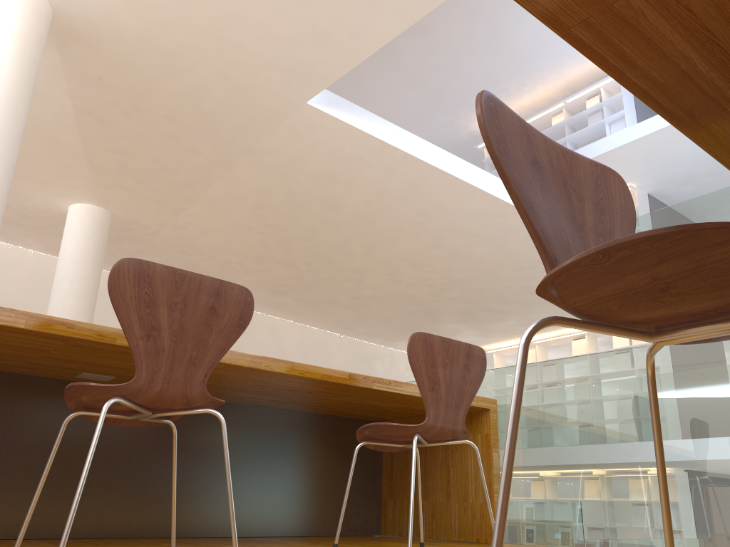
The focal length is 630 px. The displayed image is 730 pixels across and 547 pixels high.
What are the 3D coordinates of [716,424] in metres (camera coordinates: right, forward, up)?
(1.26, 2.26, -0.54)

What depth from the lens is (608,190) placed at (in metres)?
1.03

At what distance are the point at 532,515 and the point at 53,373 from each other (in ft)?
6.51

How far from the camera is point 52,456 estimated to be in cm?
160

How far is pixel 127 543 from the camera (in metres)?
2.12

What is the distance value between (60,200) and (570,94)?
28.7 feet

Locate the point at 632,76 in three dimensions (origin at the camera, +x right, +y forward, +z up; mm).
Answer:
(273, 644, 201)

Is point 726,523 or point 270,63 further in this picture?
point 270,63

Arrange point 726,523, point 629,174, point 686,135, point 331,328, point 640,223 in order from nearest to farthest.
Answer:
point 686,135 → point 726,523 → point 640,223 → point 629,174 → point 331,328

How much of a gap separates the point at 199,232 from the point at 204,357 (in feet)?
19.0

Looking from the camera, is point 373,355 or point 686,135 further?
point 373,355

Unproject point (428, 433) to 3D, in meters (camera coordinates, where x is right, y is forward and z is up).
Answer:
(0.21, 2.09, -0.53)

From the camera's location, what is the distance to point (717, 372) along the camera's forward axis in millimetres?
2304

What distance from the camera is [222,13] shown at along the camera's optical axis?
163 inches

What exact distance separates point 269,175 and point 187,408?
182 inches

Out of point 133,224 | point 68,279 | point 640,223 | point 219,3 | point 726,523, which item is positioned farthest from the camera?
point 640,223

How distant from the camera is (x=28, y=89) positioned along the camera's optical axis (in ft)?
12.5

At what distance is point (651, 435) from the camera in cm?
241

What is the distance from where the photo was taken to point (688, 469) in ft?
7.51

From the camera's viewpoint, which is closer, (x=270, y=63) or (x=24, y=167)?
(x=270, y=63)

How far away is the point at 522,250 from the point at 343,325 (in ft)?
12.3

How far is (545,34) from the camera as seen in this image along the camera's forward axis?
32.0ft

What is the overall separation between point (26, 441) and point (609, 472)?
2.19 meters
